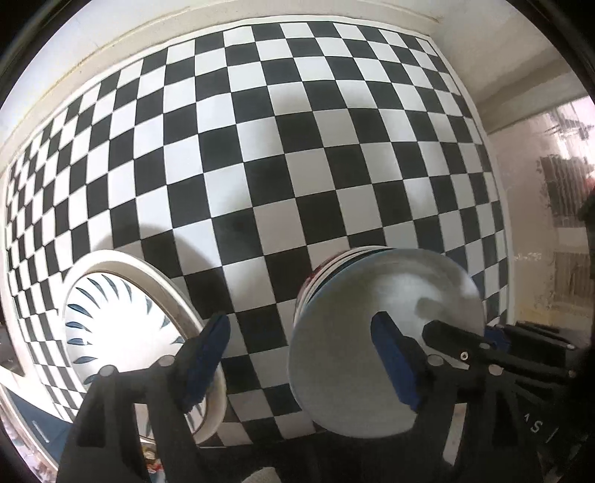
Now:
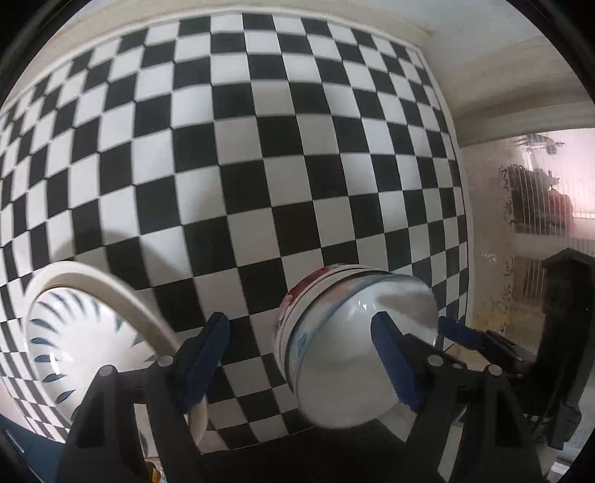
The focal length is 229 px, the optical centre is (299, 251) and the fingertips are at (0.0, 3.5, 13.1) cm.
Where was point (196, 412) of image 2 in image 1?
[213, 404]
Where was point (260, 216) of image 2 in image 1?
[284, 206]
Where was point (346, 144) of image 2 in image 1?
[365, 134]
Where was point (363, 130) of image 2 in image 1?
[381, 119]
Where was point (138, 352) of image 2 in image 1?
[165, 335]
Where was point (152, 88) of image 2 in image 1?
[177, 100]
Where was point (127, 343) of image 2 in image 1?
[157, 324]
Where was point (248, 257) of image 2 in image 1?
[274, 246]
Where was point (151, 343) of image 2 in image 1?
[179, 325]
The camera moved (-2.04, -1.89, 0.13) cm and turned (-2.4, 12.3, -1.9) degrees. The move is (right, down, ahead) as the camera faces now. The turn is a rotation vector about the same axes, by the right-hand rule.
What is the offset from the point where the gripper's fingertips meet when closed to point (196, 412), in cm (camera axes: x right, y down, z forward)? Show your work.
Match in image 1: (213, 404)
Lens distortion: too large to triangulate
Depth ≈ 13.1 cm
Right of the camera ≈ -8.0 cm
Down from the camera ≈ 12.5 cm
From the fingertips = (right, down, depth) - fingertips = (-8.0, 12.5, 13.1) - (0.0, 3.5, 13.1) = (-8.0, 9.0, 0.0) cm
Would closing now pinch that exact spot? no
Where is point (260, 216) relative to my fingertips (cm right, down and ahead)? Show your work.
Match in image 1: (284, 206)
Lens distortion: small
With the camera's turn undone = (284, 206) rotated by (2.4, -12.3, 1.9) degrees = (235, 193)
Parallax in x = 235 - 260 = -25 px
Pixels from centre = 235 - 299 = -64 px
Depth = (focal length * move right - pixels from centre * move ahead) / parallax = (229 * (-2.04) - (-64) * 0.13) / (-25) = (-467.16 - (-8.32)) / (-25) = -458.84 / (-25) = 18.4 cm
Right of the camera = (x - centre x) * depth / focal length = (260 - 299) * 18.4 / 229 = -3.1 cm
Down from the camera = (y - centre y) * depth / focal length = (216 - 251) * 18.4 / 229 = -2.8 cm
From the fingertips = (right, down, depth) - fingertips = (-3.1, -2.8, 18.4) - (0.0, 3.5, 13.1) = (-3.1, -6.3, 5.3) cm
Would closing now pinch that exact spot? no
